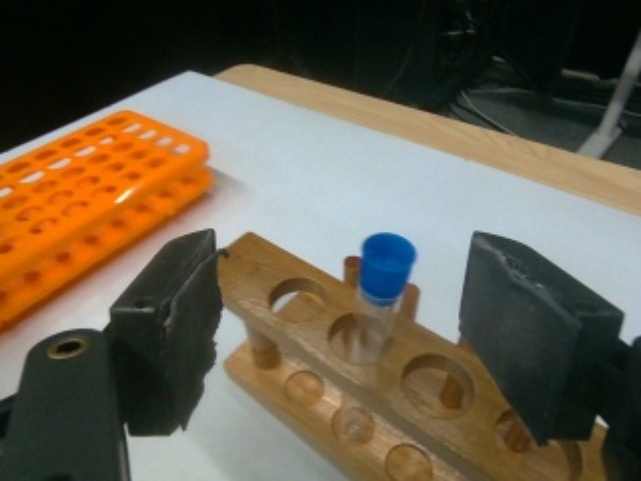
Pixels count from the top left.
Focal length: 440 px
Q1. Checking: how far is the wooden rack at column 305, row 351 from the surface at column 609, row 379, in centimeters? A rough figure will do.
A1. It comes to 10 cm.

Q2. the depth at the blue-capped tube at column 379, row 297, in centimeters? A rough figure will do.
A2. Somewhere near 14 cm.

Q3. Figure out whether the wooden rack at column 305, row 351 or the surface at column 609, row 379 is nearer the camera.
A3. The surface at column 609, row 379 is nearer.

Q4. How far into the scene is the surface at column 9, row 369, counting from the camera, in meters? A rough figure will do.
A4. It's 0.25 m away.

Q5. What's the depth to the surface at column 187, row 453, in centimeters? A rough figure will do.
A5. Around 21 cm.

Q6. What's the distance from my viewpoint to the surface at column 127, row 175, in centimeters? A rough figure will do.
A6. The surface at column 127, row 175 sits about 32 cm away.

